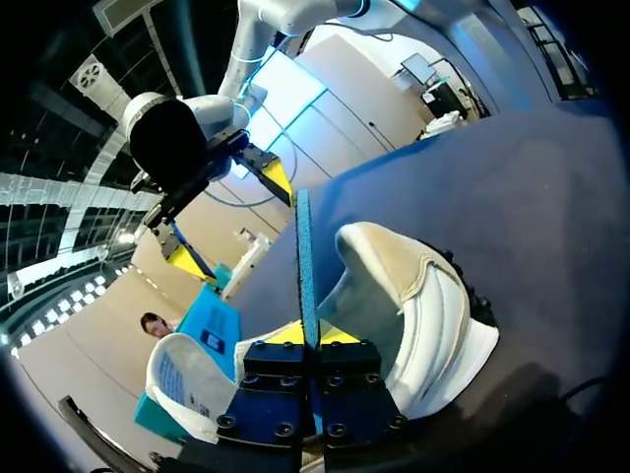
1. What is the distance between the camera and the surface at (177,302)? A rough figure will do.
The z-distance from the camera to the surface at (177,302) is 2.11 meters.
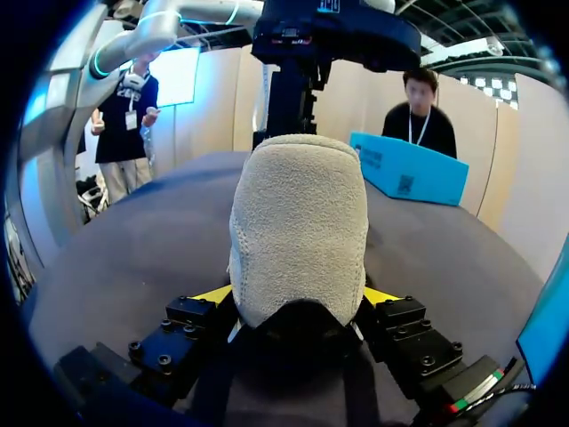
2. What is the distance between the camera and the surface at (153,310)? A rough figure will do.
The z-distance from the camera to the surface at (153,310) is 0.11 meters.
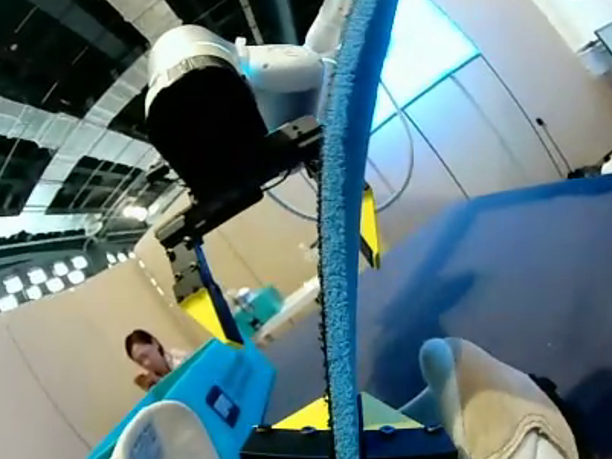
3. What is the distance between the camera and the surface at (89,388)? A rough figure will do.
The z-distance from the camera to the surface at (89,388) is 1.58 meters.
